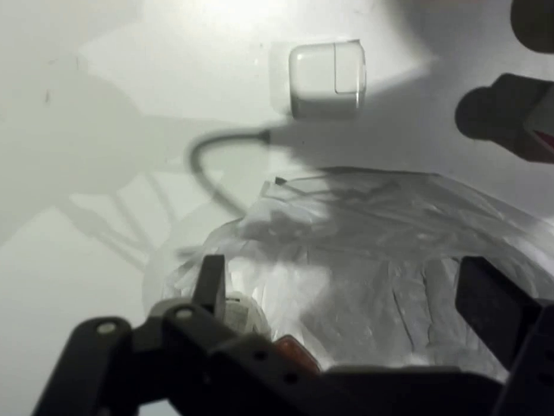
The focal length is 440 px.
| the spot at pixel x=34, y=148 range from camera | 32 cm |
| the spot at pixel x=149, y=239 range from camera | 34 cm |
| real distance the spot at pixel x=34, y=148 to the white adapter at x=327, y=80 | 22 cm |
| proximity winner the spot at pixel x=19, y=325 vs the white adapter at x=327, y=80 | The white adapter at x=327, y=80 |
| the spot at pixel x=113, y=180 vs the spot at pixel x=500, y=340 closest | The spot at pixel x=500, y=340 |
